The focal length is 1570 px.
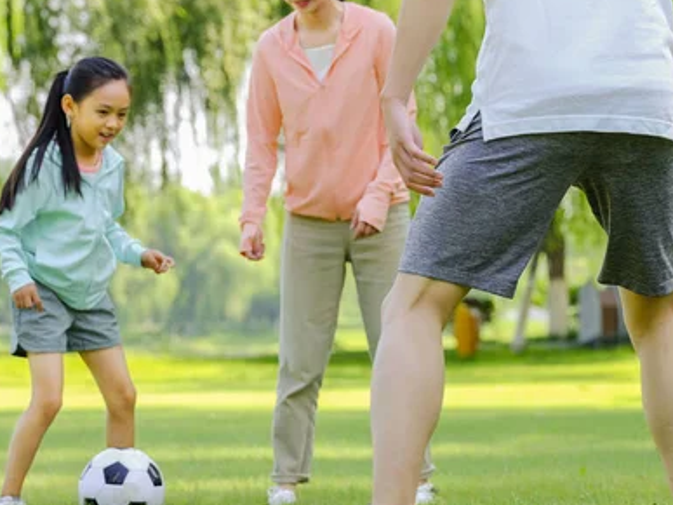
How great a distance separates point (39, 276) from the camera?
6.08 metres

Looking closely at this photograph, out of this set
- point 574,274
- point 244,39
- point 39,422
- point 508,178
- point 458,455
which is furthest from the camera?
point 574,274

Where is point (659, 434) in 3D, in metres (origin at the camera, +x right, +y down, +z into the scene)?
(0.87, 0.49, 4.18)

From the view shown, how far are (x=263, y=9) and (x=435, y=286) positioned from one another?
21492 mm

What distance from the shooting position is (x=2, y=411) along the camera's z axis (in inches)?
581

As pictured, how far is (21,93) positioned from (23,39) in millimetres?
941

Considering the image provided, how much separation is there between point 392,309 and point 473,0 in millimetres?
17710

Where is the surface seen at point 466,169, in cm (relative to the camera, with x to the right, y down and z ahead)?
(32, -20, 385)

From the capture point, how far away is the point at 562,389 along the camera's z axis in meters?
18.1

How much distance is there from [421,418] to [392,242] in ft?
7.62

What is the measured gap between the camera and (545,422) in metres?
11.9

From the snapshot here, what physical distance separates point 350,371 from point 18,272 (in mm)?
18497

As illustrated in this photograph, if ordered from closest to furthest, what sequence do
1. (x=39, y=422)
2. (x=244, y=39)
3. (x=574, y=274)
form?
(x=39, y=422)
(x=244, y=39)
(x=574, y=274)

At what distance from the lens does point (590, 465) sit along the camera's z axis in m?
7.80

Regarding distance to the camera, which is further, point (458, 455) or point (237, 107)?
point (237, 107)

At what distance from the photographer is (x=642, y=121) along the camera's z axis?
3808mm

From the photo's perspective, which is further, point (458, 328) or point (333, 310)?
point (458, 328)

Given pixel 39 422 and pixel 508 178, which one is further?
pixel 39 422

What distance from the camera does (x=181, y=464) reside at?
8.34m

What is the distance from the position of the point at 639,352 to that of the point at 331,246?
7.16ft

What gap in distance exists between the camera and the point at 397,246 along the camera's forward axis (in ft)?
20.2

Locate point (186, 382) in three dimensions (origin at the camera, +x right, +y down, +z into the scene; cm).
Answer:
(-217, 188, 2274)

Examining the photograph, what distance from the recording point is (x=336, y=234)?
244 inches
